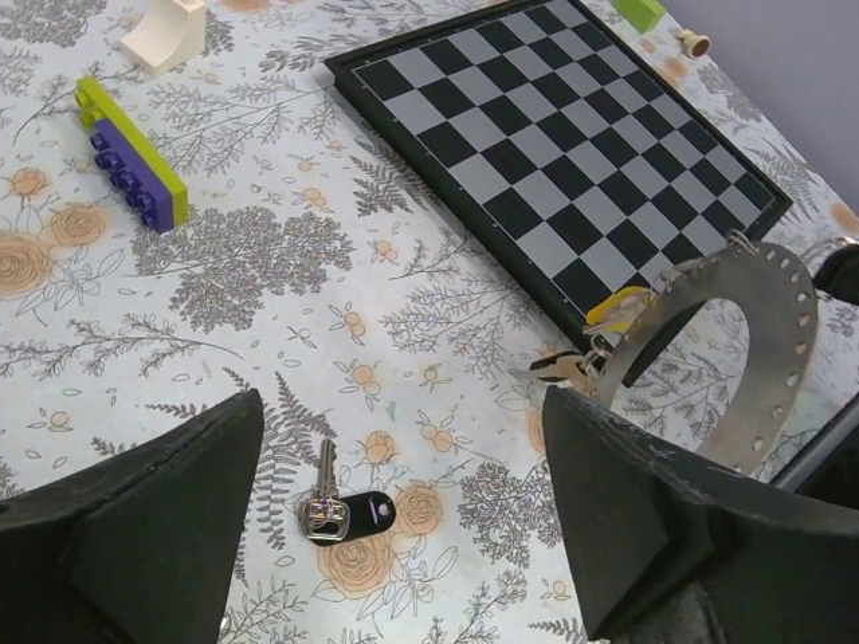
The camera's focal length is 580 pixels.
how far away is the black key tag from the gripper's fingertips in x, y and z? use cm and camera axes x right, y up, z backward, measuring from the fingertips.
(-1.7, -7.5, -15.3)
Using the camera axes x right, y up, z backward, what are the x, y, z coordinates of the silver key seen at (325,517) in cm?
(-4.2, -9.5, -29.0)
